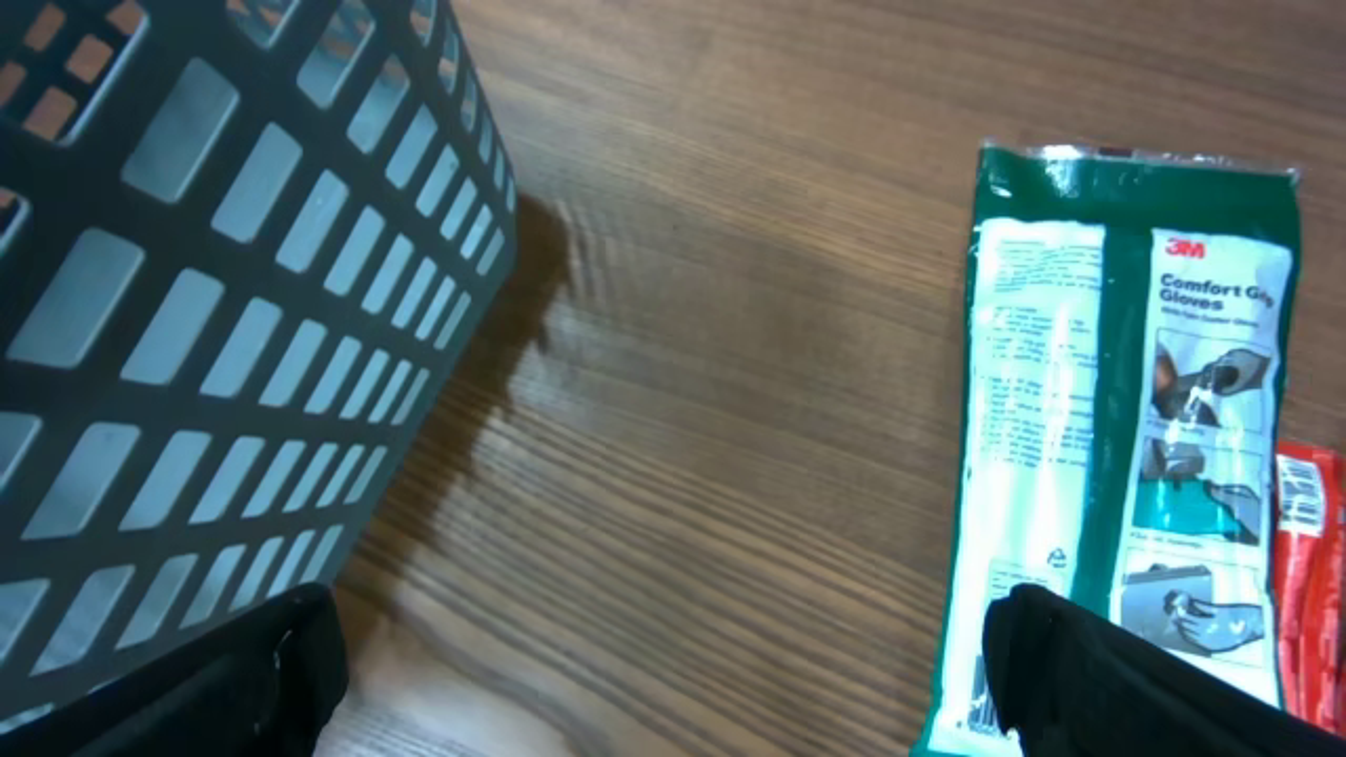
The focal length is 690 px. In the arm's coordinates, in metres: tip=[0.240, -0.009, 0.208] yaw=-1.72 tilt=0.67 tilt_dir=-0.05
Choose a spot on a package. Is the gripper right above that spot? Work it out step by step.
Package: pixel (1132, 251)
Where the gripper would land: (710, 555)
Error right in the picture ≈ 0.189 m
Error up in the picture ≈ 0.135 m
Picture right, in the arm's axes = (cos(yaw), sin(yaw)) = (cos(-1.72), sin(-1.72)) = (-0.149, -0.989)
Picture up, in the arm's axes = (-sin(yaw), cos(yaw)) = (0.989, -0.149)
Move = error right × picture right + error up × picture up = 0.189 × (-0.149, -0.989) + 0.135 × (0.989, -0.149) = (0.105, -0.207) m
New position = tip + move = (0.240, -0.009) + (0.105, -0.207) = (0.345, -0.216) m
Distance to move = √(0.105² + (-0.207)²) = 0.232 m
Lined up (within 0.02 m)? 0.232 ≥ 0.02, so no
